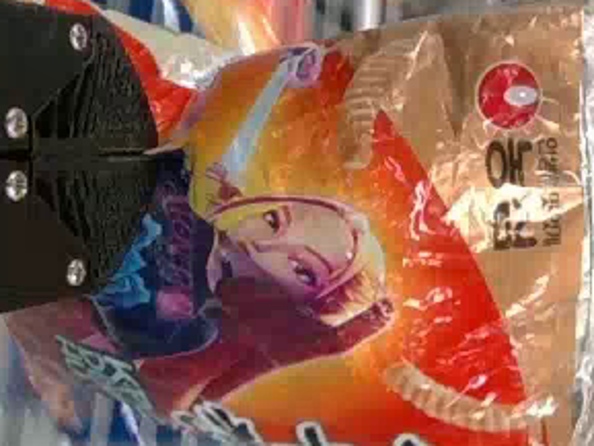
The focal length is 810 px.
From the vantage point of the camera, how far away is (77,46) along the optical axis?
0.156 meters

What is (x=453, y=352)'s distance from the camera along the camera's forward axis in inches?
6.63

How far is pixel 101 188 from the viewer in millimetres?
167

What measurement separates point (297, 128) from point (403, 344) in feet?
0.166

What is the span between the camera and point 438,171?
163 millimetres

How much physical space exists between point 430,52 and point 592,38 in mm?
33

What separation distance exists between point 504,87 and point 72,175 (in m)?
0.085

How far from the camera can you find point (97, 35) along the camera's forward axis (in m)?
0.160

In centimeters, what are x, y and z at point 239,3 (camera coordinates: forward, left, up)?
(47.0, 3.3, 12.8)

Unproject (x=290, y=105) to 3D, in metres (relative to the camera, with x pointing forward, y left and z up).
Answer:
(0.176, 0.001, 0.025)

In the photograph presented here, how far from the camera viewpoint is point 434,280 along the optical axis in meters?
0.167

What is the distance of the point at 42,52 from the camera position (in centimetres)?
14.7

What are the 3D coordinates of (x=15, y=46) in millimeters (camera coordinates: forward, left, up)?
(141, 46, 30)

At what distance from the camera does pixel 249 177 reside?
17.7 centimetres

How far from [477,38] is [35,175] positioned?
0.087 m

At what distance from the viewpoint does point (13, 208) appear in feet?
0.477

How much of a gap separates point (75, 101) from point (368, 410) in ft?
0.286

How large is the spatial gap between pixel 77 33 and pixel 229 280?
0.203 feet
